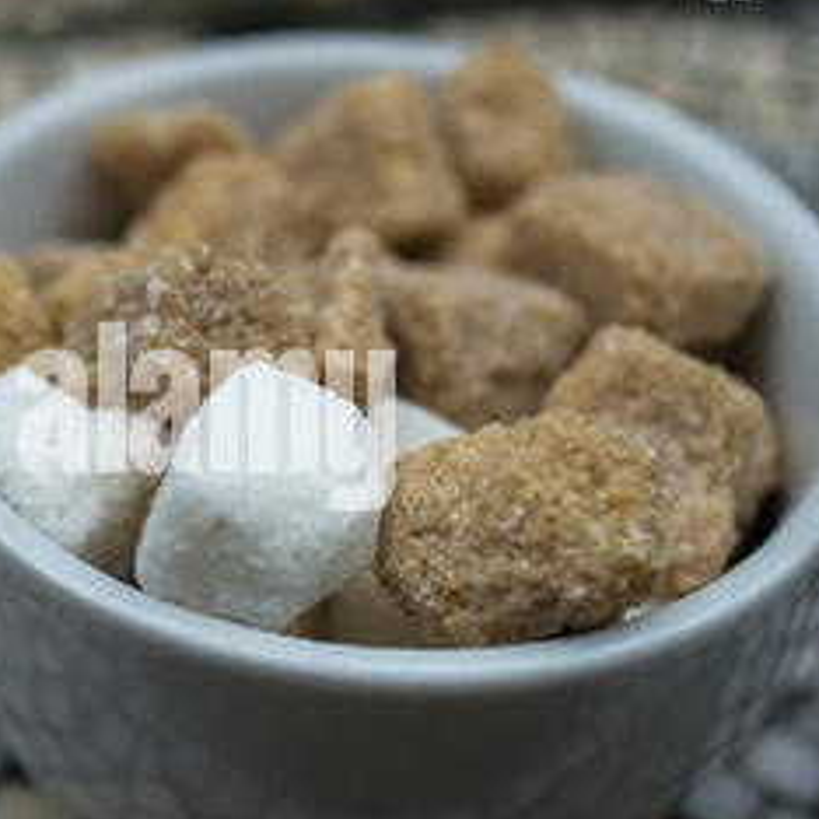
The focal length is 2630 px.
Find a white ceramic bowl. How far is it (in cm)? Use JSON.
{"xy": [355, 715], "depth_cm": 21.9}
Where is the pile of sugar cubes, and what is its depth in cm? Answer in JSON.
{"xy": [376, 369], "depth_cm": 23.2}
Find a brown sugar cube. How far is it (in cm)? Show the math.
Position in the image: (523, 530)
Edge pixels: (376, 558), (659, 505)
Size in pixels = √((659 - 376)² + (558 - 505)²) = 288 px
True size ≈ 2.4 cm
Distance = focal length × true size / size in pixels = 2630 × 2.4 / 288 = 21.9 cm
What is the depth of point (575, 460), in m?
0.222
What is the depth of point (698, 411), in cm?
23.9
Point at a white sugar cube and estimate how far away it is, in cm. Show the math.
Position in the image: (264, 502)
Edge pixels: (190, 607), (337, 397)
Size in pixels = √((337 - 190)² + (607 - 397)²) = 256 px
True size ≈ 2.1 cm
Distance = focal length × true size / size in pixels = 2630 × 2.1 / 256 = 21.6 cm
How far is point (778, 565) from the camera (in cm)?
22.5
